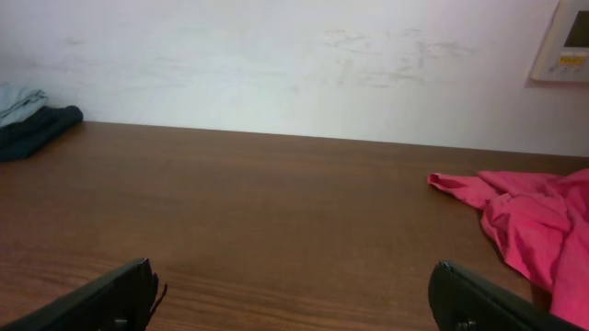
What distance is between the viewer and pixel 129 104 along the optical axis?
656mm

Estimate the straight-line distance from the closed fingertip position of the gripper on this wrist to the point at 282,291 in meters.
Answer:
0.220

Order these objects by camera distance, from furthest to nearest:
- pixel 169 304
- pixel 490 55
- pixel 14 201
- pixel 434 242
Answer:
1. pixel 490 55
2. pixel 14 201
3. pixel 434 242
4. pixel 169 304

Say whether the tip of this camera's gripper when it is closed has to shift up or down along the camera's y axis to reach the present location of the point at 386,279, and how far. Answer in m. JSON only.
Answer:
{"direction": "down", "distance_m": 0.085}

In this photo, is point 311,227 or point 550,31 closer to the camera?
point 311,227

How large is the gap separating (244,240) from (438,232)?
0.242 meters

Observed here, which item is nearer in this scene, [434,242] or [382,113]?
[434,242]

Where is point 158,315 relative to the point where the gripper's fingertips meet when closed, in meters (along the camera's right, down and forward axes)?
(-0.121, 0.103, 0.175)

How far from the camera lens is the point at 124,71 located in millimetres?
619

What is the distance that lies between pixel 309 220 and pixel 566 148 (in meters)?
0.546

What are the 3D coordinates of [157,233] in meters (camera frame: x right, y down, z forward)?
(-0.165, 0.086, 0.366)

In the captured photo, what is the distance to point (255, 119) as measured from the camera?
63.1 cm

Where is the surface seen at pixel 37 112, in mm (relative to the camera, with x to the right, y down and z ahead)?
(-514, -105, 596)

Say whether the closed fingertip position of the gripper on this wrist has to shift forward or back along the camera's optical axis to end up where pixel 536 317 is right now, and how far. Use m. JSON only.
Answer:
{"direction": "back", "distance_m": 0.036}

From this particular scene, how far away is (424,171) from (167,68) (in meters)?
0.530

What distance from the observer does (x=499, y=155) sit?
571mm

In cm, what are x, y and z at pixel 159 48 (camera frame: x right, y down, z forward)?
(-26.1, -23.0, 58.6)

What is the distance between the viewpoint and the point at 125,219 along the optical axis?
1.278 feet

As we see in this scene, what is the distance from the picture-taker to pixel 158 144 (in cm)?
58.8

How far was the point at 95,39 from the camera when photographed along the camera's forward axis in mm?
596

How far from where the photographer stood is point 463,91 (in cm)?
54.6

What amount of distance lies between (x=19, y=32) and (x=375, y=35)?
714mm

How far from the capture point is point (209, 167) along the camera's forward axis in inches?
20.13

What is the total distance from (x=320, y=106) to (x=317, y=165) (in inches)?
5.44

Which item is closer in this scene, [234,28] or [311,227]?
[311,227]

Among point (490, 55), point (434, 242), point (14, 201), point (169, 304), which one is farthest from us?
point (490, 55)

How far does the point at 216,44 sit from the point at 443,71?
42.2 cm
